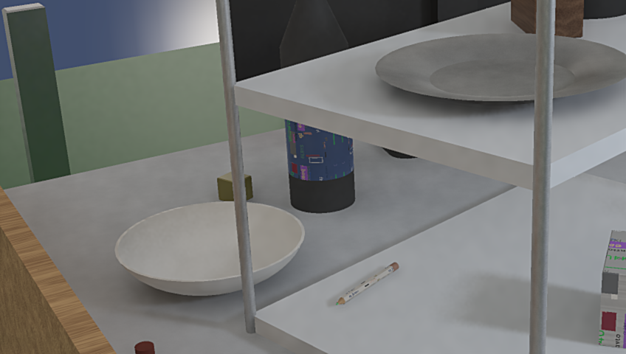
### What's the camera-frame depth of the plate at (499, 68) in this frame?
~82.9 centimeters

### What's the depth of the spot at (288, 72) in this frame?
~86.8 centimeters

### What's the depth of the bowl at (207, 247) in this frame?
~108.8 centimeters

